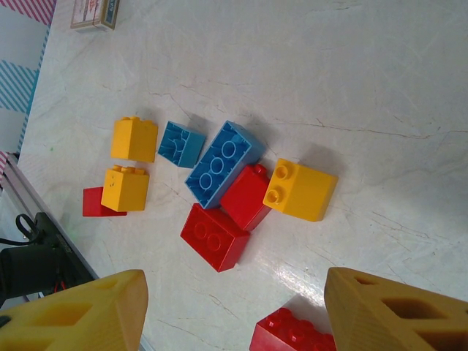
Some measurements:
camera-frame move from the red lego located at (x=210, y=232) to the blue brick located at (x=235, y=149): 1.9 centimetres right, 6.2 centimetres up and 1.0 centimetres back
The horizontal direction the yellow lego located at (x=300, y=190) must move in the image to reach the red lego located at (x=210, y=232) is left.
